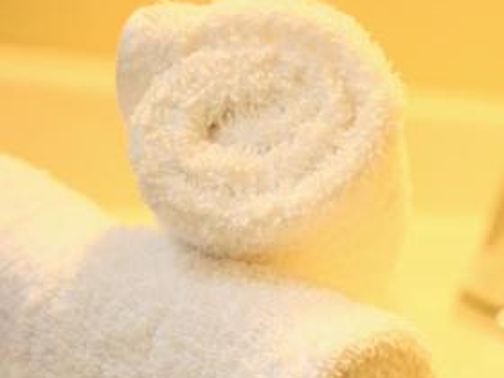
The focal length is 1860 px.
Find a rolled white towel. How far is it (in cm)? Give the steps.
Pixel: (269, 134)
Edges: (139, 11), (395, 260)
Apparent size = √((395 − 139)² + (260 − 11)²) = 357 px
Real size ≈ 9.4 cm
Depth = focal length × real size / apparent size = 1860 × 9.4 / 357 = 49.0 cm
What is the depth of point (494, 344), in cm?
72.5
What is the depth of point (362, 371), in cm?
46.7
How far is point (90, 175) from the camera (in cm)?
66.5
